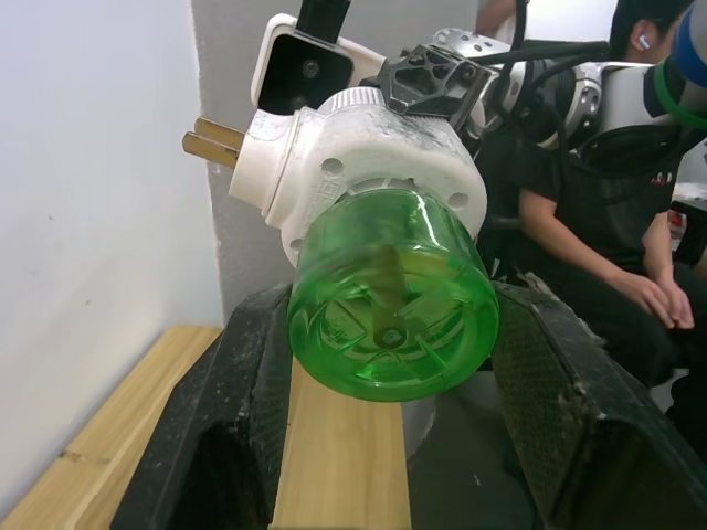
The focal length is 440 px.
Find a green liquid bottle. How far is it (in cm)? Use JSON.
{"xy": [393, 309], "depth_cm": 8.7}
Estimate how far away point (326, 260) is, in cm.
8.6
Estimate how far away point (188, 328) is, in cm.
54.1
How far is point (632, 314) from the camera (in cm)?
84.9
